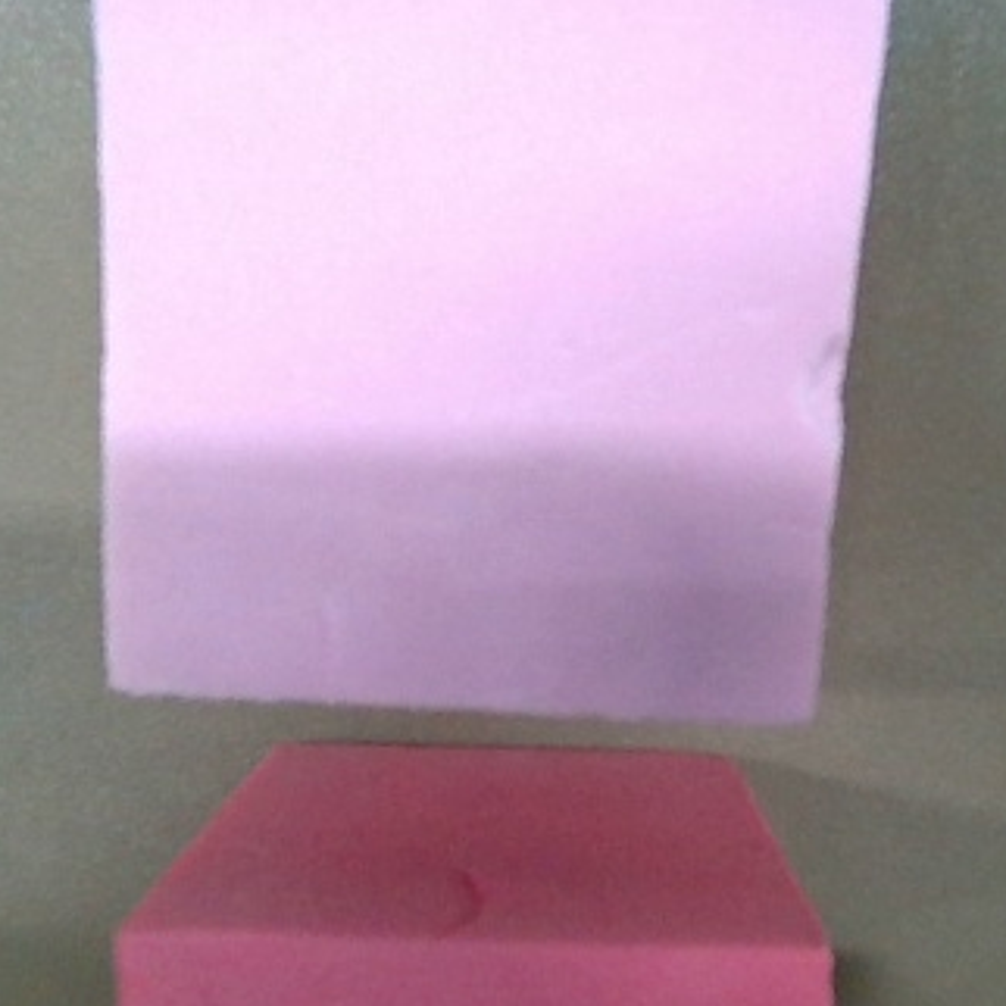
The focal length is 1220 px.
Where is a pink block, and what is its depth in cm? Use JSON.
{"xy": [492, 192], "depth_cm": 9.4}
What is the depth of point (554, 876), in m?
0.113
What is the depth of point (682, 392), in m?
0.096
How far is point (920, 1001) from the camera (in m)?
0.167
